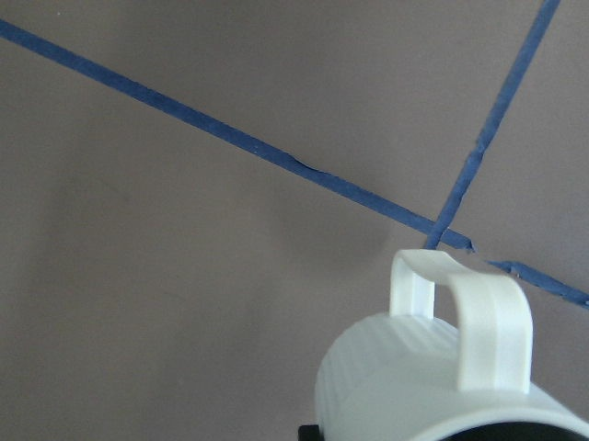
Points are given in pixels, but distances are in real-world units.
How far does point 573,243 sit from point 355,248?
0.524 feet

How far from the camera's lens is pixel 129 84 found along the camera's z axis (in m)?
0.280

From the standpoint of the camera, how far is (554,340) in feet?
1.052

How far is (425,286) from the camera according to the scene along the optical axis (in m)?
0.242

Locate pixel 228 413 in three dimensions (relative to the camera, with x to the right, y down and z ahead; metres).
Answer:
(-0.049, 0.142, 0.317)

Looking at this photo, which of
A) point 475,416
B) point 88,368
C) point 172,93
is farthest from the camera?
point 88,368

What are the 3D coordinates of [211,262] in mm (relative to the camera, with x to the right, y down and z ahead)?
(-59, 28, 300)

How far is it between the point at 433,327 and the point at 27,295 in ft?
0.881

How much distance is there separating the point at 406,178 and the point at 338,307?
103 millimetres

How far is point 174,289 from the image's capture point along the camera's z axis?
0.989 feet

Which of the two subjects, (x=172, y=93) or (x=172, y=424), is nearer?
(x=172, y=93)

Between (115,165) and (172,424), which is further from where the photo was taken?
(172,424)

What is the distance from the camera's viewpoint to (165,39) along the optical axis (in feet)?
0.909

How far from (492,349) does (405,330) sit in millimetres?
65

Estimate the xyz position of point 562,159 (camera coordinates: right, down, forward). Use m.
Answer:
(0.188, -0.045, 0.300)

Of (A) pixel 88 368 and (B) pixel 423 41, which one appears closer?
(B) pixel 423 41

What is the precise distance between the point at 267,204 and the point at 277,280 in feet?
0.180

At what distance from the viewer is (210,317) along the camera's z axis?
0.306 m

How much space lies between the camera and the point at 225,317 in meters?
0.306

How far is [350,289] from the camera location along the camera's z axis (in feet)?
1.009

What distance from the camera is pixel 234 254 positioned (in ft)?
0.984

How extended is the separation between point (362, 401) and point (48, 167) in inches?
9.77

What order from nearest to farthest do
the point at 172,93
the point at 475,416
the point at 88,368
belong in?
the point at 475,416 < the point at 172,93 < the point at 88,368
